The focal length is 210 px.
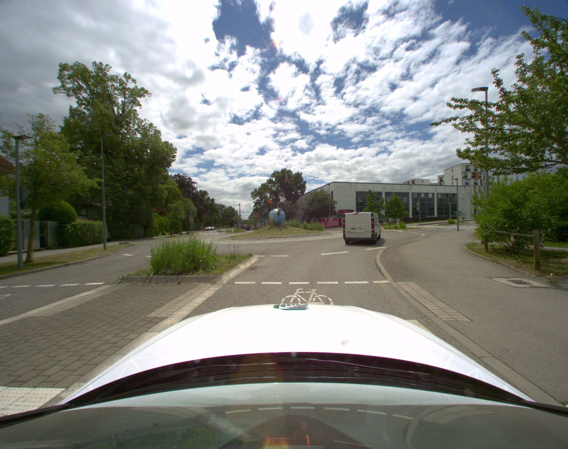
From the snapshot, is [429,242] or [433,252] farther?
[429,242]

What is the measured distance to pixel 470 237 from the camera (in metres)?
12.6

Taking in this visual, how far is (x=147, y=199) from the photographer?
1164 inches

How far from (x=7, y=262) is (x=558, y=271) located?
20.6m

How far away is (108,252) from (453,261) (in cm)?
1755

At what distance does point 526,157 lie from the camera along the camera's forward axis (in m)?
6.09

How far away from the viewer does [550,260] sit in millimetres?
5962

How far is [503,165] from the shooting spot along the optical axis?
623 cm

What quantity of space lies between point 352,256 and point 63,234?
2199 cm

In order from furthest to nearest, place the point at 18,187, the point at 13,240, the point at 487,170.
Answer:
the point at 13,240
the point at 18,187
the point at 487,170

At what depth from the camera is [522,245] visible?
7931mm

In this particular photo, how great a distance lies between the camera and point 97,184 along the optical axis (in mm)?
11713

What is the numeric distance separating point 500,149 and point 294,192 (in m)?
54.6

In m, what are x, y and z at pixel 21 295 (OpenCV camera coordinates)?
(-6.37, 1.70, 5.08)

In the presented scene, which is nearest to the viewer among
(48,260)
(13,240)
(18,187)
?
(18,187)

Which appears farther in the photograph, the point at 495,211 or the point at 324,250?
the point at 324,250

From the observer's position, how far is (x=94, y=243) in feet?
66.9

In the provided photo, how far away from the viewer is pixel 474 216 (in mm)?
9006

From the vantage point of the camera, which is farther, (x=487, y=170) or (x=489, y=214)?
(x=489, y=214)

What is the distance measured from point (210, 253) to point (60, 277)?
4920 millimetres

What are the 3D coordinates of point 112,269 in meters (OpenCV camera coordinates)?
(-6.58, 1.69, 7.97)

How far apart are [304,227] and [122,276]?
20453 mm

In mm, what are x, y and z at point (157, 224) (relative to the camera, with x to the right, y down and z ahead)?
(-22933, 188, 37216)
